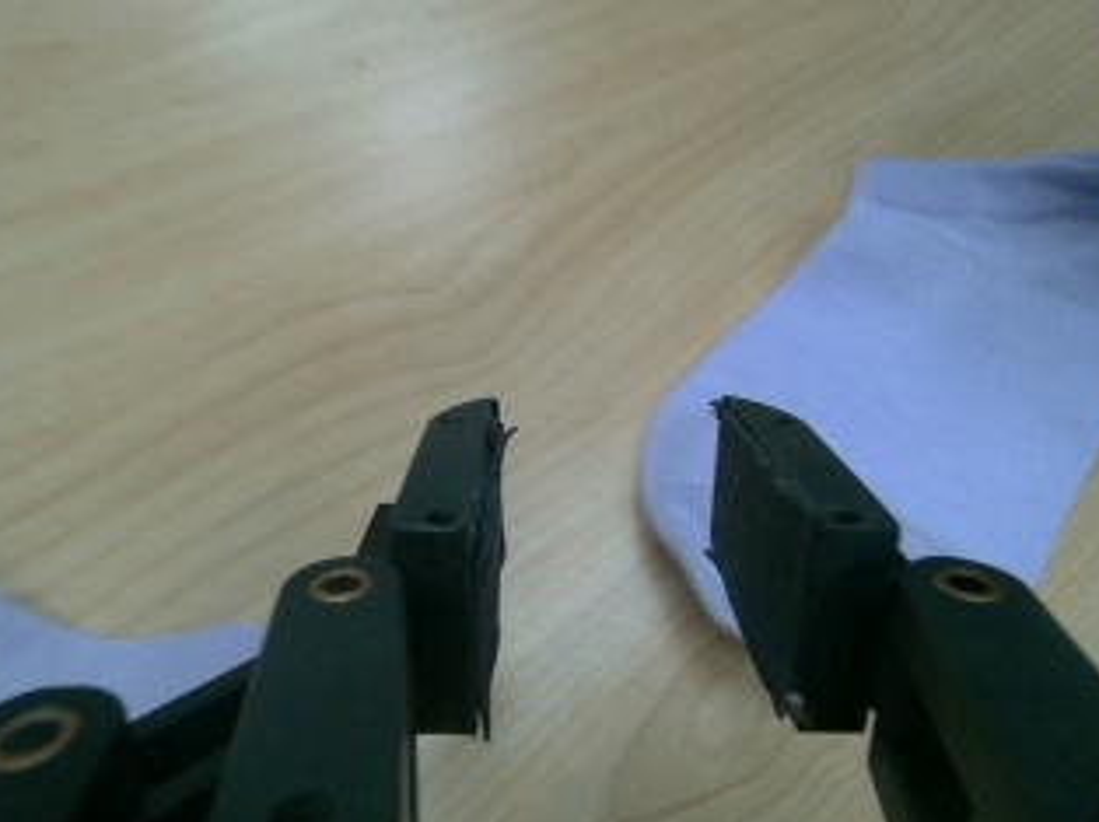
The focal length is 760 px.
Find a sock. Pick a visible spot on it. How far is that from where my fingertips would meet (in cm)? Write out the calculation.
Where the fingertips would meet: pixel (597, 470), depth: about 11.4 cm
Sock: pixel (960, 341), depth: about 18.9 cm
Ahead = object depth - fingertip depth = 18.9 - 11.4 = 7.5 cm
Right of the fingertips: about 9.7 cm
Down from the fingertips: about -2.7 cm
Straight-line distance = sqrt(ahead^2 + right^2 + down^2) = sqrt(7.5^2 + 9.7^2 + (-2.7)^2) = 12.6 cm
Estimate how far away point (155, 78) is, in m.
0.238
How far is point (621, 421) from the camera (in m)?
0.175
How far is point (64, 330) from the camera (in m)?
0.182
